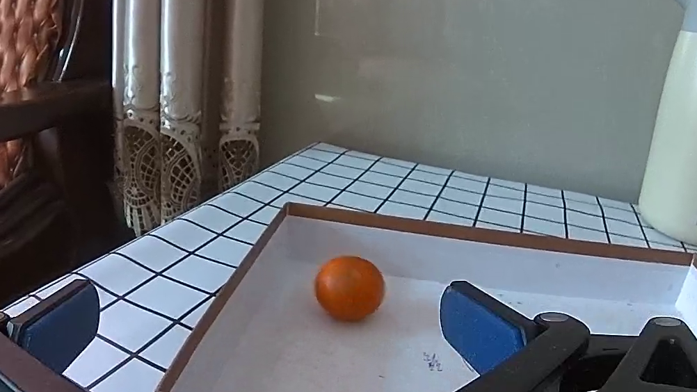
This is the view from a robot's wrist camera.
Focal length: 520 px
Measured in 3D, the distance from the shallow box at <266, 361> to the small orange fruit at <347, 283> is 6.5 centimeters.
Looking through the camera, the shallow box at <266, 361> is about 26.9 centimeters away.
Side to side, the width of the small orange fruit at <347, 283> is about 4.2 centimeters.
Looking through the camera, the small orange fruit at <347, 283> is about 29.3 centimeters away.
